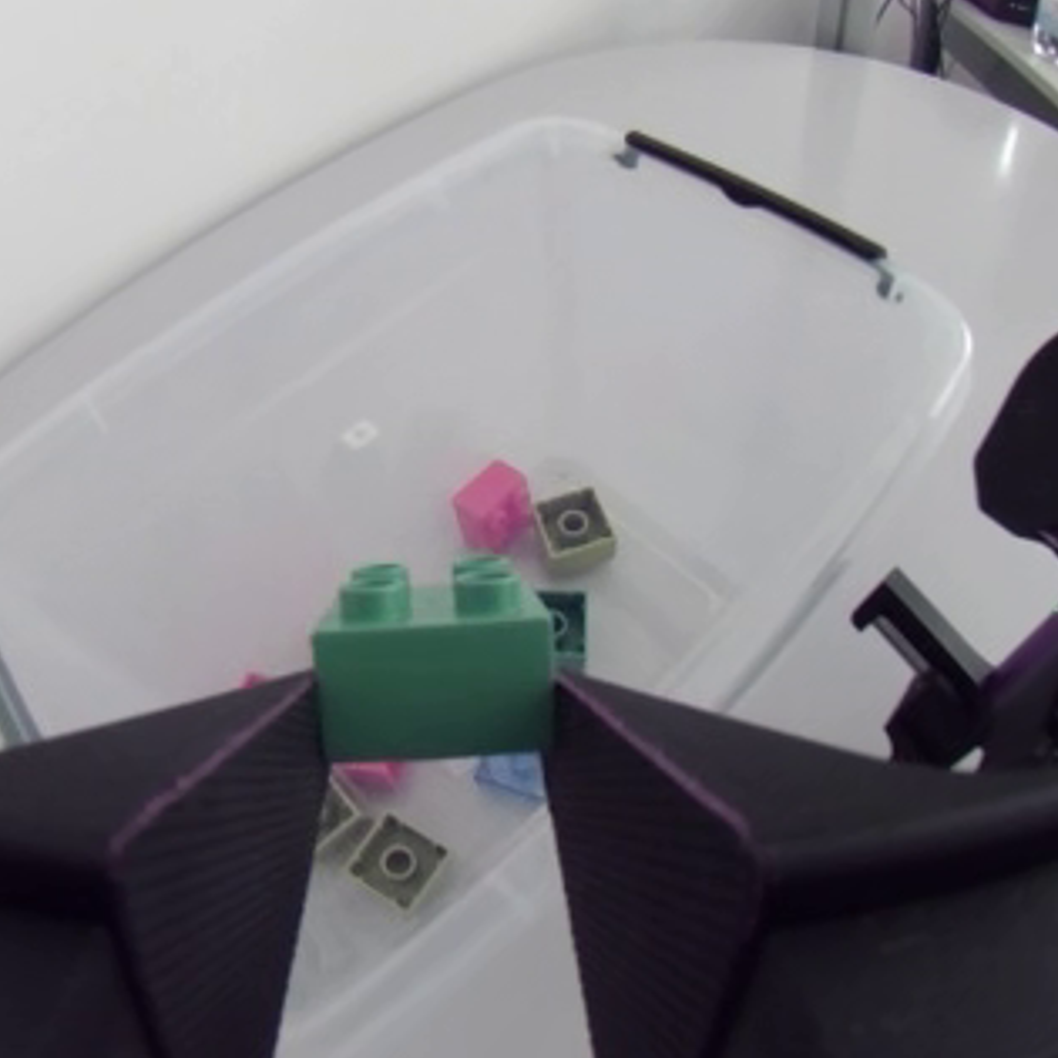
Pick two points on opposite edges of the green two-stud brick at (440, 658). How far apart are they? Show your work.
Physical size ~ 3.1 cm
Edges: (317, 668), (558, 649)
Size in pixels = sqrt((558 - 317)**2 + (668 - 649)**2) = 242 px
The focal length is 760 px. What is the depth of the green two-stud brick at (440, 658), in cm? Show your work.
Distance = focal length * physical size / size in pixels = 760 * 3.1 / 242 = 9.7 cm
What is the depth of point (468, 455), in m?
0.360
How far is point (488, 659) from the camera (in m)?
0.095
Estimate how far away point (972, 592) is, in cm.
31.5
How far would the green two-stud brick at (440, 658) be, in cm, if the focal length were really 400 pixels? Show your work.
Distance = focal length * physical size / size in pixels = 400 * 3.1 / 242 = 5.1 cm
